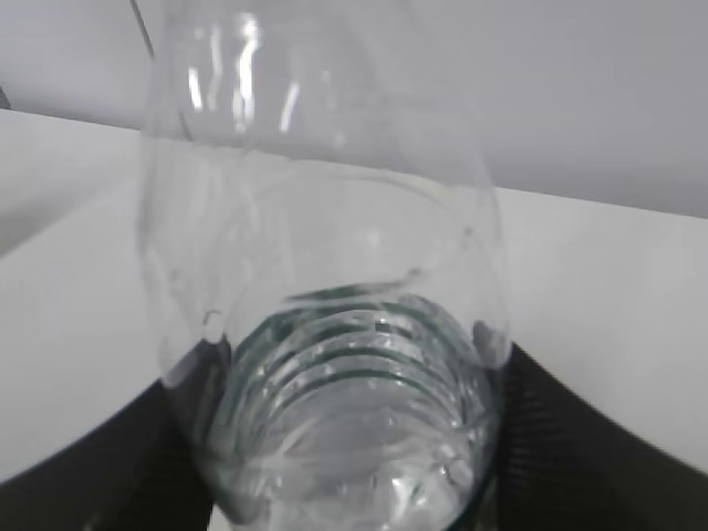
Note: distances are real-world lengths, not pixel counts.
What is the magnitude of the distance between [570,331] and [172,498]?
17.0 cm

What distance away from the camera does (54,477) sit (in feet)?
0.23

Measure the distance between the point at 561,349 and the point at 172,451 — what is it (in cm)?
16.1

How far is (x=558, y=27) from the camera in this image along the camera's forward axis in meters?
0.25

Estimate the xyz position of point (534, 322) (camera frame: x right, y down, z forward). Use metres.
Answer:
(0.072, 0.031, 0.220)

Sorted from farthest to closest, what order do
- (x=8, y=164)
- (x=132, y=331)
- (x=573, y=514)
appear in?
(x=8, y=164)
(x=132, y=331)
(x=573, y=514)

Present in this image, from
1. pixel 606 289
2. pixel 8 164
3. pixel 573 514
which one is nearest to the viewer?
pixel 573 514

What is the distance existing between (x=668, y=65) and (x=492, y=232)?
0.10 metres

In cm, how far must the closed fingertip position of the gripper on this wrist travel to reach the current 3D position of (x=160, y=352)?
15.6

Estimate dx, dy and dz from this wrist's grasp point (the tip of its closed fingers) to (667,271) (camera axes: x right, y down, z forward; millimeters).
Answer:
(131, -14, 108)

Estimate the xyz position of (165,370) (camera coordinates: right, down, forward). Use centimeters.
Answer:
(-8.3, 5.4, 23.8)

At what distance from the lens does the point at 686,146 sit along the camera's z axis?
250 mm

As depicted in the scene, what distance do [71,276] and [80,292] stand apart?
21 millimetres

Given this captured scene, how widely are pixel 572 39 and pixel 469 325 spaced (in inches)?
5.43

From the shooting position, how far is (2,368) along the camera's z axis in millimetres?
259

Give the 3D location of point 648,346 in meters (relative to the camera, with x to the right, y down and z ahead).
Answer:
(0.107, 0.037, 0.201)

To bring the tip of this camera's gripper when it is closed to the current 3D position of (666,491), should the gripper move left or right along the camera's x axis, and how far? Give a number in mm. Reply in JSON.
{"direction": "right", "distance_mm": 37}

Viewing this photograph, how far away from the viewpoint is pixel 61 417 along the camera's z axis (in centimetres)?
22.7

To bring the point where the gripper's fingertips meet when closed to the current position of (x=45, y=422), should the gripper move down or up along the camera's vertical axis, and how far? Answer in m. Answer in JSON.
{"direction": "down", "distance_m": 0.048}

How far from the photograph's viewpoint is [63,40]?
18.54 inches

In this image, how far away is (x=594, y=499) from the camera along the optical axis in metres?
0.06

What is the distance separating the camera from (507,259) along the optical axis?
255 mm

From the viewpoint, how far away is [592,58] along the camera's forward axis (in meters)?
0.25

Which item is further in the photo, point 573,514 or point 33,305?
point 33,305

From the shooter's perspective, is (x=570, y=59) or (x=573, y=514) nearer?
(x=573, y=514)

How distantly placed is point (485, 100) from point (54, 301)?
256 millimetres

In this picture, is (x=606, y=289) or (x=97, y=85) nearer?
(x=606, y=289)
